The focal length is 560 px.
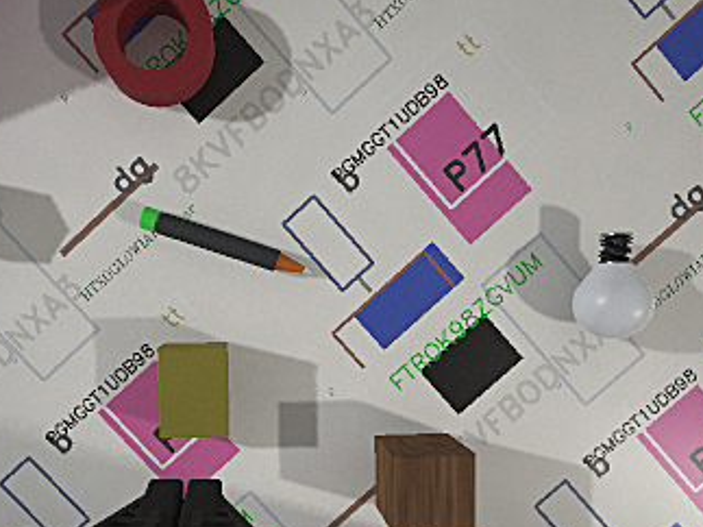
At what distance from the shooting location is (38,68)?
253 millimetres

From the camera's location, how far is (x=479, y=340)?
0.29m

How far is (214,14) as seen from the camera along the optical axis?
0.27 meters

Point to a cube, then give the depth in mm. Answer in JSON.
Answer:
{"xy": [425, 484], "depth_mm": 244}

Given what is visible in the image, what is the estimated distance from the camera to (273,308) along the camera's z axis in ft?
0.89

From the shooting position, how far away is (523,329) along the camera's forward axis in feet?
0.96

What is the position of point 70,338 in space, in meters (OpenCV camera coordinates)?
(-0.136, 0.036, 0.250)

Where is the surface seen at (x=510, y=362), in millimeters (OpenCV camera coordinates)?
(76, 50, 292)

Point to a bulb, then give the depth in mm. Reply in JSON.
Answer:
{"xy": [614, 292], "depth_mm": 271}

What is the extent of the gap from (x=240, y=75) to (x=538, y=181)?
0.498ft

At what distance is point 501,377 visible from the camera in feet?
0.95

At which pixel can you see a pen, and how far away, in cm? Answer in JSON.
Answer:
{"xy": [218, 240], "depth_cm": 25.6}

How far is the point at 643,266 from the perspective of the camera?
0.31 metres

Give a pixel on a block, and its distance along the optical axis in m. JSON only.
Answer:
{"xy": [194, 390], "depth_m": 0.239}

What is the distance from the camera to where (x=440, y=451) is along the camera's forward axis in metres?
0.25
